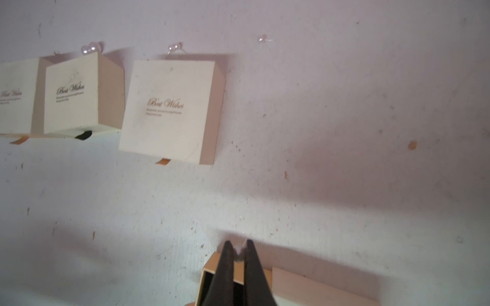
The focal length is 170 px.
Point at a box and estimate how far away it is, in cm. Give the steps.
Location: (172, 114)
Edges: (165, 158), (180, 60)
Apparent size = √((180 − 165)² + (158 − 60)²) = 99 px
Real size ≈ 9.1 cm
Depth = focal length × real size ÷ apparent size = 170 × 9.1 ÷ 99 = 15.6 cm
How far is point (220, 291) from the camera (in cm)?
6.1
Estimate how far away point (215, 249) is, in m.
0.181
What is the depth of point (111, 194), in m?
0.213
